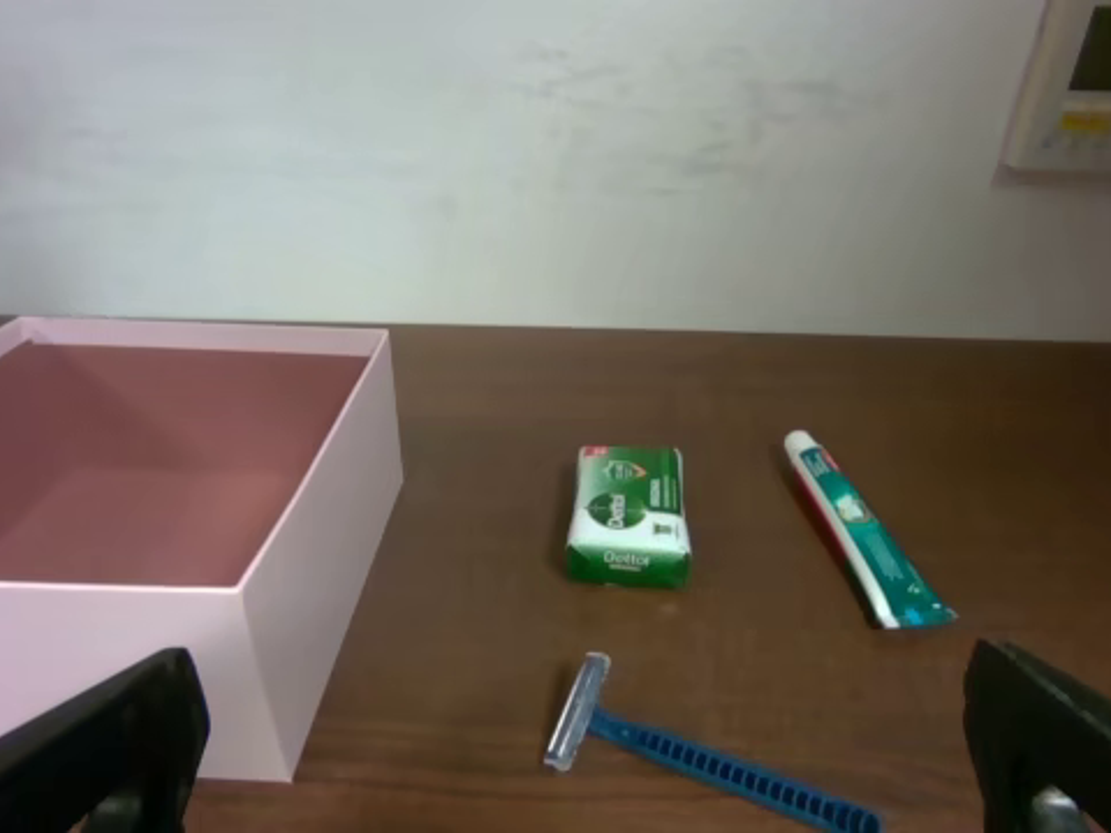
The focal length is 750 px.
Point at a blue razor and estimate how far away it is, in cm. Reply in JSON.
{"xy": [697, 762], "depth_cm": 27.0}
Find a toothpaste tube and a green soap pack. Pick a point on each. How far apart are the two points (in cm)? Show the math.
Toothpaste tube: pixel (903, 600), depth: about 33.7 cm
Green soap pack: pixel (630, 535), depth: about 34.7 cm
Difference in the image plane: about 12.6 cm
Depth difference = 34.7 - 33.7 = 1.0 cm
Distance = sqrt(difference in the image plane^2 + depth difference^2) = sqrt(12.6^2 + 1.0^2) = 12.6 cm
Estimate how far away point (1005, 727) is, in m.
0.09
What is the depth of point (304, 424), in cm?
40.9
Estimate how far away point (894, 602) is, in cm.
33.6
